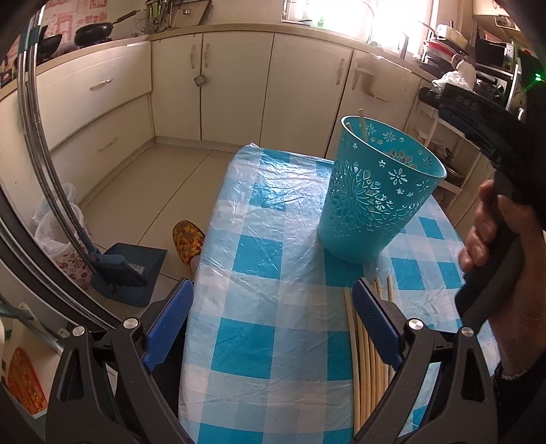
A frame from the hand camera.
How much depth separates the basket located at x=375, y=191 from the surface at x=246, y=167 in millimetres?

198 millimeters

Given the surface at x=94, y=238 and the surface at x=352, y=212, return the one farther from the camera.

The surface at x=94, y=238

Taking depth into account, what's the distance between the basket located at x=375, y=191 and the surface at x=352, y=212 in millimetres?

41 millimeters

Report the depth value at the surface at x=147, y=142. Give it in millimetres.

1156 millimeters

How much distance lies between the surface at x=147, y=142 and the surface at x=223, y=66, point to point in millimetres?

712 millimeters

